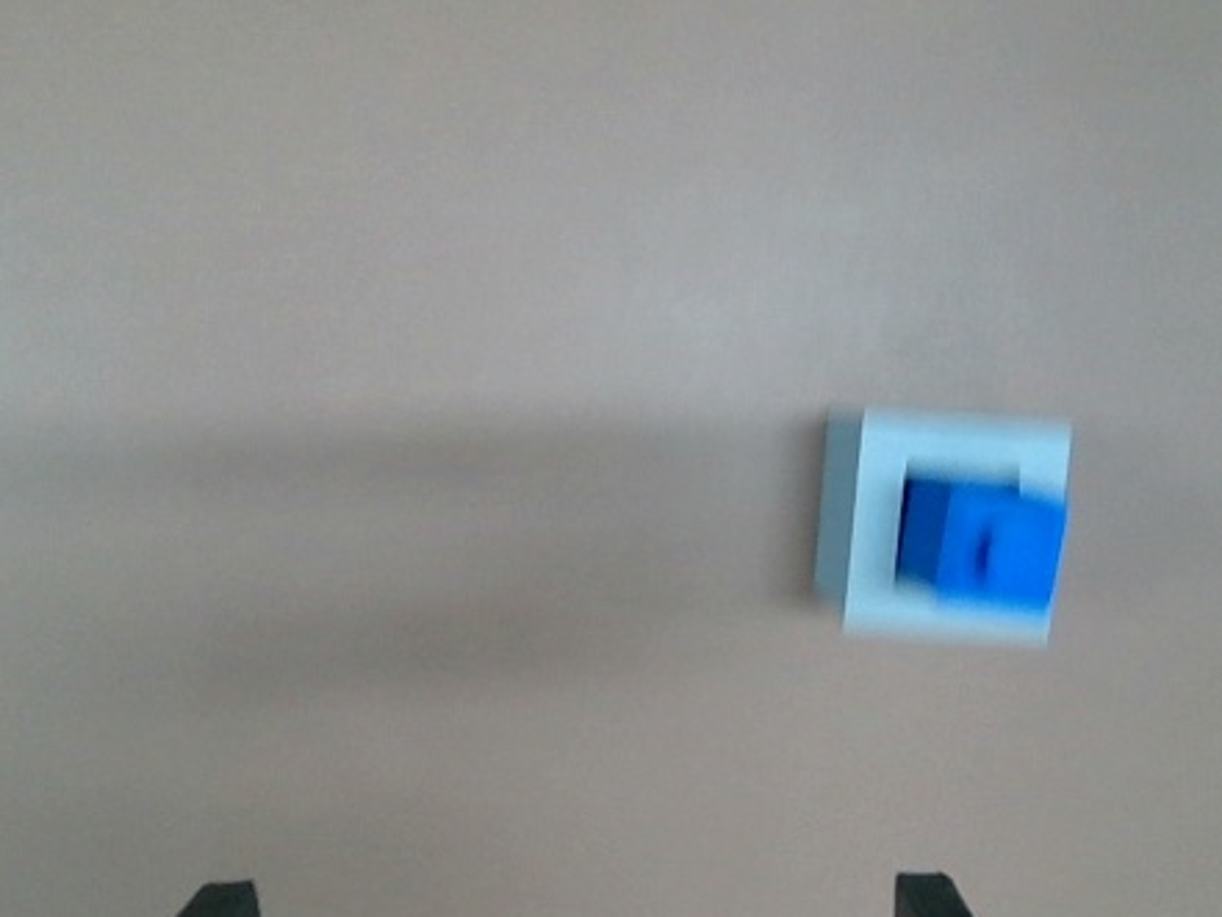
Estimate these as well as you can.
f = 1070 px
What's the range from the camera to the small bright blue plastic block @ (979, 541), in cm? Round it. 41
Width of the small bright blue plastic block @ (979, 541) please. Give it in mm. 45
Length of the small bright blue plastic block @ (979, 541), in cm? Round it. 6
